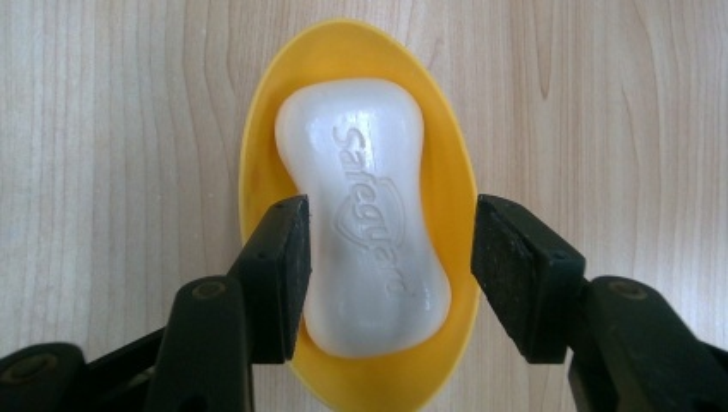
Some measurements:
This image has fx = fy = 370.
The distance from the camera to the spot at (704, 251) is 207 millimeters.
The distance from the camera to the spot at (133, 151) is 158 millimeters.
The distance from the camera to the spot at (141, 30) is 160 millimeters.
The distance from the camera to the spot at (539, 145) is 192 millimeters.
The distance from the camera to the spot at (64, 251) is 152 millimeters.
